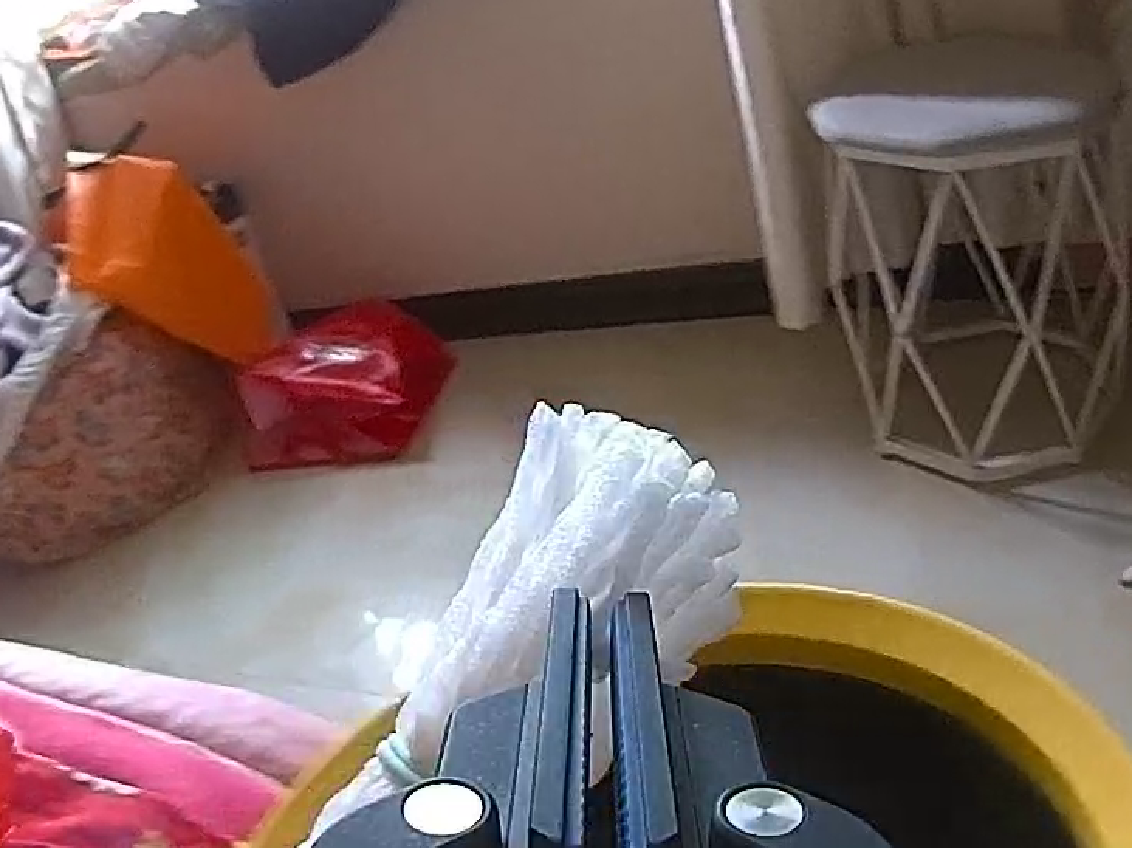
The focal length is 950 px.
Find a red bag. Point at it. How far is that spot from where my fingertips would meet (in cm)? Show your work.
Where the fingertips would meet: at (607, 649), depth ≈ 12.9 cm
Red bag: at (352, 387), depth ≈ 145.0 cm
Forward = object depth - fingertip depth = 145.0 - 12.9 = 132.1 cm
Right of the fingertips ≈ -38.6 cm
Down from the fingertips ≈ -3.5 cm
Total distance = sqrt(forward^2 + right^2 + down^2) = sqrt(132.1^2 + (-38.6)^2 + (-3.5)^2) = 137.7 cm
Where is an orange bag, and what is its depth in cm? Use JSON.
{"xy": [144, 240], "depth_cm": 138.0}
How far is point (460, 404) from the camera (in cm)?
151.8
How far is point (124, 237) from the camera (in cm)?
136.6
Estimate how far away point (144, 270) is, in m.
1.378
